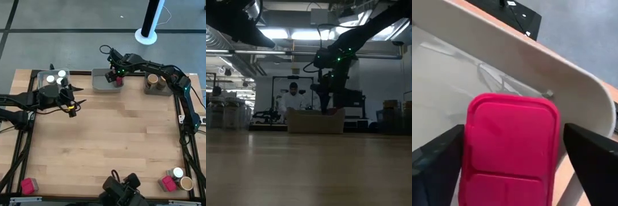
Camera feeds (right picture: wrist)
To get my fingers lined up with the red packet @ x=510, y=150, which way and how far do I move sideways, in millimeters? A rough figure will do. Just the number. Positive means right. -3
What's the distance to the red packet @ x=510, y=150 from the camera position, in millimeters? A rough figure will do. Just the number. 92
